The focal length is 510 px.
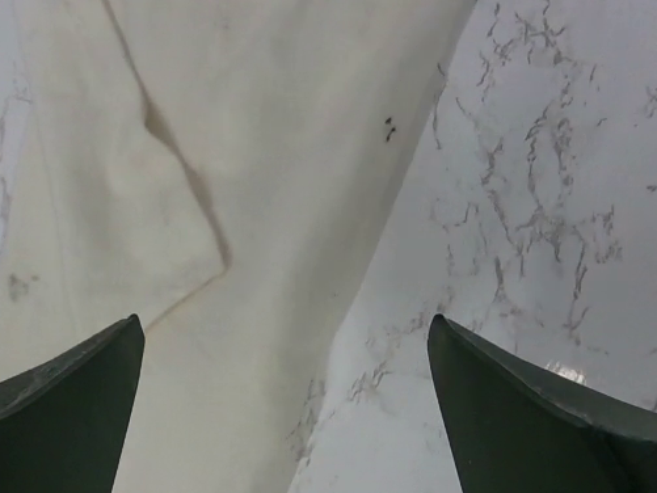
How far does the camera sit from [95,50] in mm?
265

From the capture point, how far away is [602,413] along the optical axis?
83 millimetres

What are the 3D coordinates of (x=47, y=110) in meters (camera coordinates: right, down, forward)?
(-0.158, -0.077, 0.277)

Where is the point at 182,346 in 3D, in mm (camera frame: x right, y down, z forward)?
(-75, 52, 258)

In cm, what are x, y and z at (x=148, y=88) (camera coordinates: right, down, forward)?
(-9.1, -8.0, 25.6)

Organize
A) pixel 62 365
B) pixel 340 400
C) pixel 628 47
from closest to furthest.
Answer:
pixel 62 365 → pixel 628 47 → pixel 340 400

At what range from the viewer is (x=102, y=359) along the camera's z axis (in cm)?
11.4

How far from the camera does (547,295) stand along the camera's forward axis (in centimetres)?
20.4

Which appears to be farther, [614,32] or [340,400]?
[340,400]

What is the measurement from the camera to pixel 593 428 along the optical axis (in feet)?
0.245

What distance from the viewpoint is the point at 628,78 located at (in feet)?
0.631

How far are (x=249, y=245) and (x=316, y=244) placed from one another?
3.4 centimetres

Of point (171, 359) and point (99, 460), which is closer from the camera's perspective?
point (99, 460)

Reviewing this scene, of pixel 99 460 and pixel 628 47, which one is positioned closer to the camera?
pixel 99 460

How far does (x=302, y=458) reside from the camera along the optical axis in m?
0.240

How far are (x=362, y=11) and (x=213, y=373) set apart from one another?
0.181m

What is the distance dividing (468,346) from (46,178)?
0.259 metres

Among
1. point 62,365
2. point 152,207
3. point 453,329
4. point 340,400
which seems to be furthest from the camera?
point 152,207

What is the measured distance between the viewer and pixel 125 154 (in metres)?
0.262

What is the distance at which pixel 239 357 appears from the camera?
0.813 ft

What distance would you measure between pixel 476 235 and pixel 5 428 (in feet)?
0.583

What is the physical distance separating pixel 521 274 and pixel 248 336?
12.5 centimetres

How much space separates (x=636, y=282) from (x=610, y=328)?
1.9 centimetres
